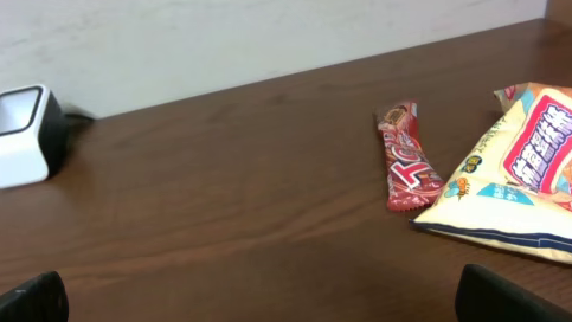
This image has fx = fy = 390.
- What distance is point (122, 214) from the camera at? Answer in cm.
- approx. 37.9 centimeters
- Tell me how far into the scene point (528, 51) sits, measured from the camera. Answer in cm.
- approx. 54.3 centimeters
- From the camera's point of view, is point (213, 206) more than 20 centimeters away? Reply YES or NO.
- YES
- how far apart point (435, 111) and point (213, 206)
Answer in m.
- approx. 0.274 meters
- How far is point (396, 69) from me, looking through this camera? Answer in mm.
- approx. 561 millimeters
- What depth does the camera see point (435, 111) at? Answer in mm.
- approx. 455 millimeters
